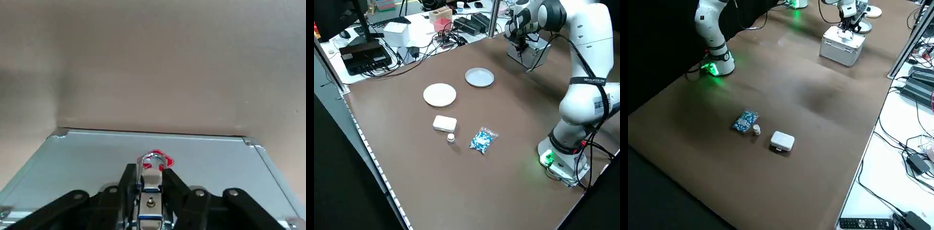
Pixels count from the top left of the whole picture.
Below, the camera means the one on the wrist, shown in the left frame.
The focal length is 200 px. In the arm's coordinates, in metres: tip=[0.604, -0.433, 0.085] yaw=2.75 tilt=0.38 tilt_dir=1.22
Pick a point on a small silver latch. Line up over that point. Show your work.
Small silver latch: pixel (150, 187)
Spot straight below the gripper: (152, 175)
Error right in the image ≈ -0.001 m
Error up in the image ≈ -0.004 m
Image right, in the arm's axes = (cos(yaw), sin(yaw)) = (cos(2.75), sin(2.75)) = (-0.924, 0.382)
Image up, in the arm's axes = (-sin(yaw), cos(yaw)) = (-0.382, -0.924)
Move = error right × image right + error up × image up = -0.001 × (-0.924, 0.382) + (-0.004) × (-0.382, -0.924) = (0.002, 0.003) m
Target = tip + move = (0.604, -0.433) + (0.002, 0.003) = (0.606, -0.430) m
Length of the move = √(0.002² + 0.003²) = 0.004 m
Lined up before moving (within 0.02 m)? 0.004 < 0.02, so yes
